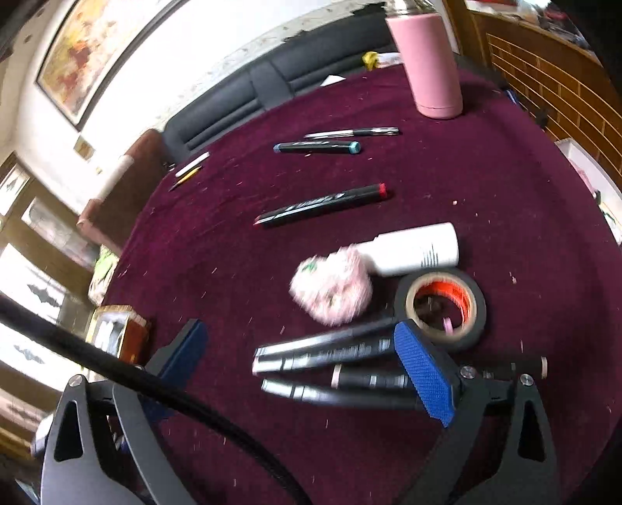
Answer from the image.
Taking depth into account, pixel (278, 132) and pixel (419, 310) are 0.382 m apart.
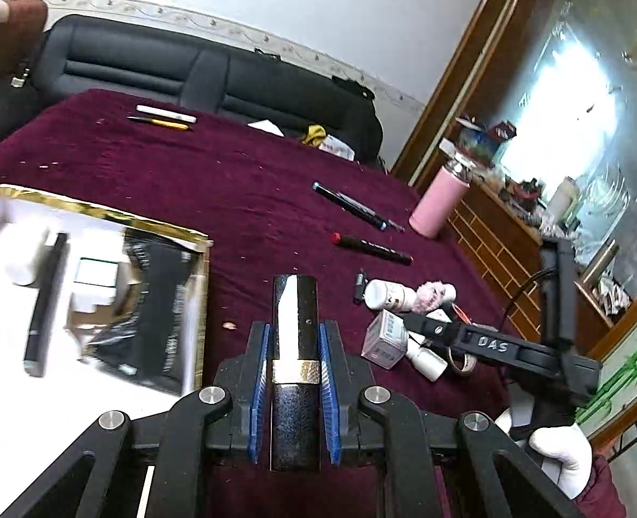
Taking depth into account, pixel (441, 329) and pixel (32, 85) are 1.659 m apart.
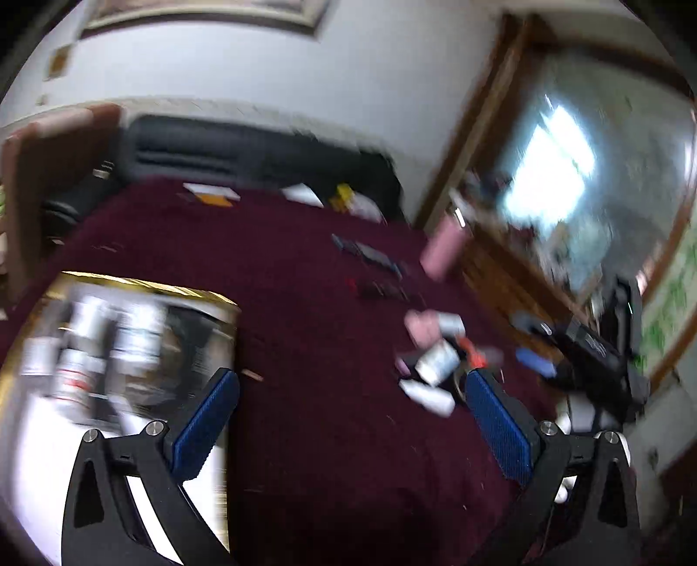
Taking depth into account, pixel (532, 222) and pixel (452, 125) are 1.000 m apart.
